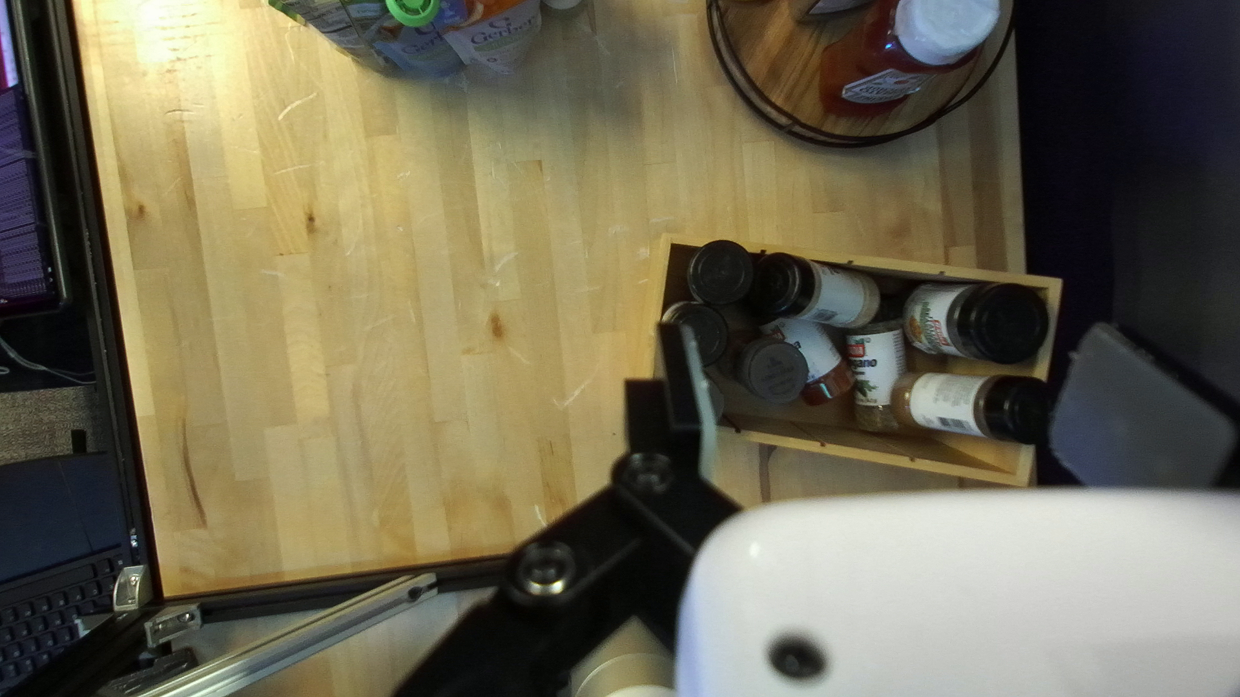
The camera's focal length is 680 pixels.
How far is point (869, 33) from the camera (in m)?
0.438
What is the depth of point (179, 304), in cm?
55.8
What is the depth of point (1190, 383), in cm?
12.3
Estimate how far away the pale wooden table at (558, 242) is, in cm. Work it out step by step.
Actual span ≈ 76.4 cm
Opposite edges: (118, 299), (1019, 183)
Span in the image = sqrt((1019 - 118)^2 + (299 - 183)^2) = 908 px
Depth = focal length * actual span / span in the image = 680 * 76.4 / 908 = 57.2 cm
